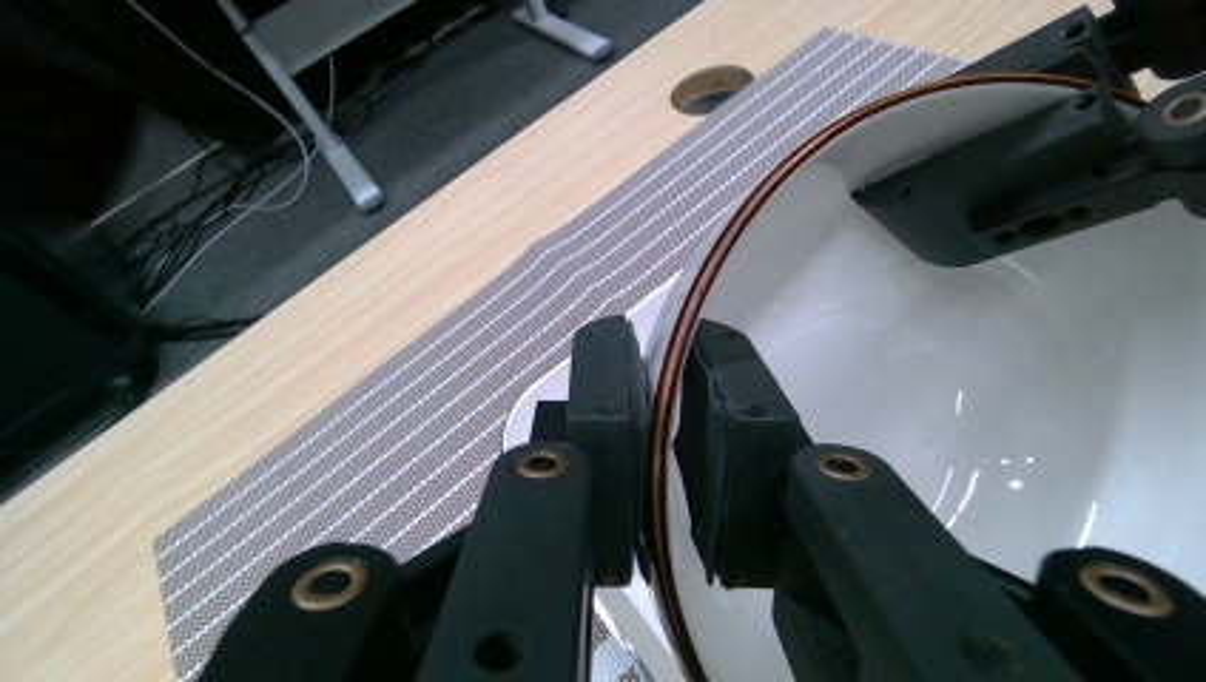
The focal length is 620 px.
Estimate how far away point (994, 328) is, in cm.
13.1
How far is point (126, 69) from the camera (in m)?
1.546
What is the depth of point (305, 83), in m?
1.743
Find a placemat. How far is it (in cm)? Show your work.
Position in the image: (371, 478)
Opposite edges: (172, 639), (920, 55)
Span in pixels = √((920 − 172)² + (639 − 55)²) = 949 px
Actual span ≈ 44.4 cm
Distance = focal length × actual span / span in pixels = 620 × 44.4 / 949 = 29.0 cm
